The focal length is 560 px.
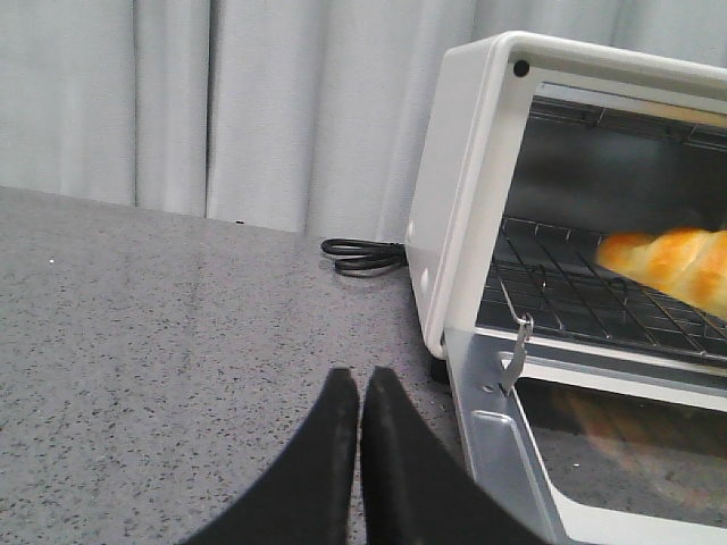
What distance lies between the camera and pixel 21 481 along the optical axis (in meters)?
0.219

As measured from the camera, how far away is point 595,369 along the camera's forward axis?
30.1 cm

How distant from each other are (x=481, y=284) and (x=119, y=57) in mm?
426

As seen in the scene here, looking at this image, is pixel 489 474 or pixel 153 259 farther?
pixel 153 259

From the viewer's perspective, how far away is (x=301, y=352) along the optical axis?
0.350 meters

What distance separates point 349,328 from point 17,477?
0.215 meters

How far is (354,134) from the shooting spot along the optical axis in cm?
57.3

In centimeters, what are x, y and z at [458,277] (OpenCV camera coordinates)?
(5.1, 1.7, 30.5)

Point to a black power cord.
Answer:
[361,256]

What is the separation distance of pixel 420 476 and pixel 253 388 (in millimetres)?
248

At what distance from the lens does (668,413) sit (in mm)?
343

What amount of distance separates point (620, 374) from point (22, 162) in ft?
1.897

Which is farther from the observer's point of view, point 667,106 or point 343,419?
point 667,106

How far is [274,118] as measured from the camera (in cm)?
55.6

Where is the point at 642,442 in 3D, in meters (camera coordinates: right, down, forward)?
(0.153, 0.107, 0.309)

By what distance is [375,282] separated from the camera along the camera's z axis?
0.488 metres

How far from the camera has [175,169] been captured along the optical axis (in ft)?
1.873

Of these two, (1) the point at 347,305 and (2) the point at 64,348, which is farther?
(1) the point at 347,305
